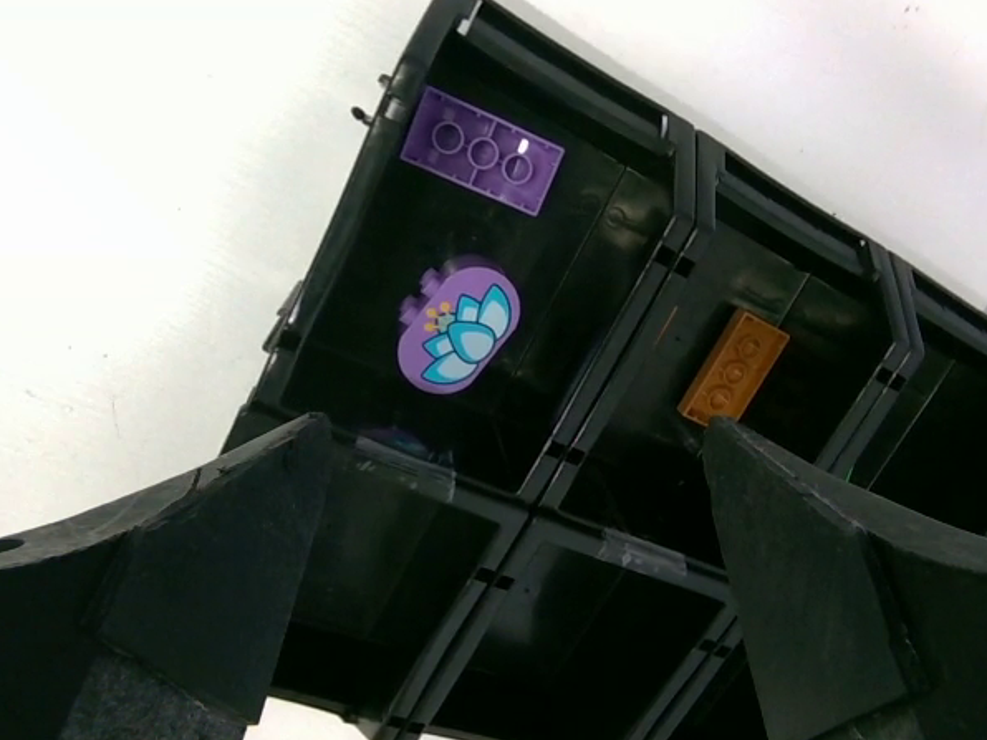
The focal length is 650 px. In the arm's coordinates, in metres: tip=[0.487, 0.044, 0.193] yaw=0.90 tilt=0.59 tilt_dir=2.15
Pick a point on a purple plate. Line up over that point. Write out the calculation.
Purple plate: pixel (484, 151)
Going straight down, the gripper lands at: (461, 289)
Gap right in the image ≈ 0.012 m
Gap up in the image ≈ 0.057 m
Image right, in the arm's axes = (cos(yaw), sin(yaw)) = (cos(0.90), sin(0.90)) = (0.622, 0.783)
Image up, in the arm's axes = (-sin(yaw), cos(yaw)) = (-0.783, 0.622)
Move = gap right × image right + gap up × image up = 0.012 × (0.622, 0.783) + 0.057 × (-0.783, 0.622) = (-0.037, 0.045) m
New position = tip + move = (0.487, 0.044) + (-0.037, 0.045) = (0.450, 0.089) m
Distance to move = √((-0.037)² + 0.045²) = 0.058 m
Already lined up (within 0.02 m)? 0.058 ≥ 0.02, so no
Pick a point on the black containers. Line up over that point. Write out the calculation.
Black containers: pixel (683, 153)
Going straight down, the gripper lands at: (461, 289)
Gap right in the image ≈ 0.092 m
Gap up in the image ≈ 0.056 m
Image right, in the arm's axes = (cos(yaw), sin(yaw)) = (cos(0.90), sin(0.90)) = (0.622, 0.783)
Image up, in the arm's axes = (-sin(yaw), cos(yaw)) = (-0.783, 0.622)
Move = gap right × image right + gap up × image up = 0.092 × (0.622, 0.783) + 0.056 × (-0.783, 0.622) = (0.013, 0.107) m
New position = tip + move = (0.487, 0.044) + (0.013, 0.107) = (0.500, 0.151) m
Distance to move = √(0.013² + 0.107²) = 0.108 m
Already lined up (within 0.02 m)? 0.108 ≥ 0.02, so no
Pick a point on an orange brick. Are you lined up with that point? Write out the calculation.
Orange brick: pixel (734, 368)
Going straight down, the gripper lands at: (461, 289)
Gap right in the image ≈ 0.146 m
Gap up in the image ≈ -0.057 m
Image right, in the arm's axes = (cos(yaw), sin(yaw)) = (cos(0.90), sin(0.90)) = (0.622, 0.783)
Image up, in the arm's axes = (-sin(yaw), cos(yaw)) = (-0.783, 0.622)
Move = gap right × image right + gap up × image up = 0.146 × (0.622, 0.783) + (-0.057) × (-0.783, 0.622) = (0.135, 0.079) m
New position = tip + move = (0.487, 0.044) + (0.135, 0.079) = (0.622, 0.123) m
Distance to move = √(0.135² + 0.079²) = 0.156 m
Lined up (within 0.02 m)? 0.156 ≥ 0.02, so no
